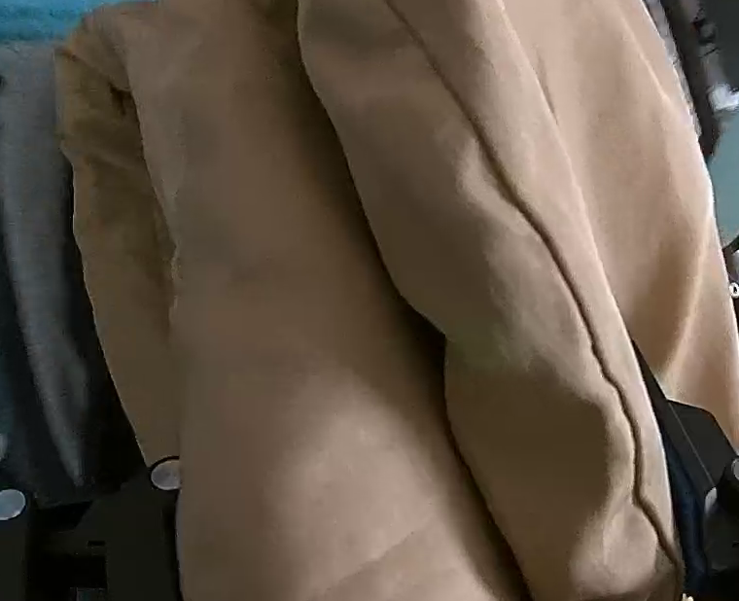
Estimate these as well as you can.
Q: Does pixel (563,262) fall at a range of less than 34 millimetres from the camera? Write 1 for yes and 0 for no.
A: 0
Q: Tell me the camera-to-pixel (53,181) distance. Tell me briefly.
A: From where the picture was taken, pixel (53,181) is about 230 millimetres away.
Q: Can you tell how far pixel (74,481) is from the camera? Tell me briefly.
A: The camera sees pixel (74,481) at a depth of 231 millimetres.
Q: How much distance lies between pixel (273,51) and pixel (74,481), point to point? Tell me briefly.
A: The 3D distance between pixel (273,51) and pixel (74,481) comes to 218 millimetres.
